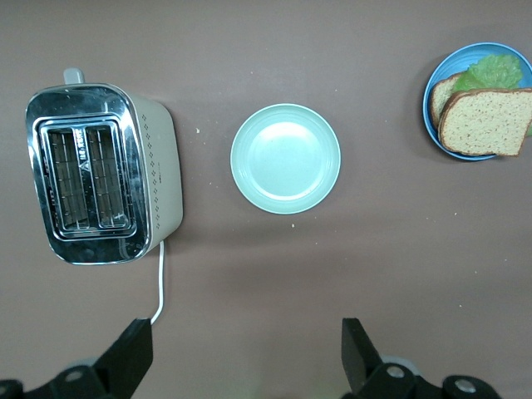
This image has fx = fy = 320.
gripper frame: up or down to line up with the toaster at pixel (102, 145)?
up

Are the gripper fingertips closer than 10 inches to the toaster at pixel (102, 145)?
no

